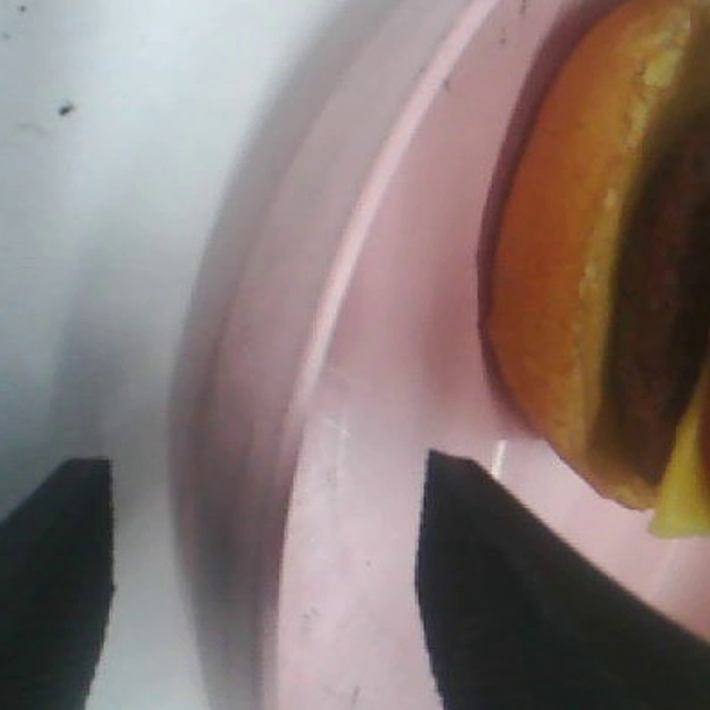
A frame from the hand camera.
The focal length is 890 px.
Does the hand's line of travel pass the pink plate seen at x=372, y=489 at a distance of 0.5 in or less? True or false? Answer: false
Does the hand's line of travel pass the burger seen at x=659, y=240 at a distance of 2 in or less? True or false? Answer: false
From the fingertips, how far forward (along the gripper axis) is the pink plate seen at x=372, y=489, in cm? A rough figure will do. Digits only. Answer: 4
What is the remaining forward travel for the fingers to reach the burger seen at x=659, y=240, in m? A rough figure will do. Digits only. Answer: 0.04
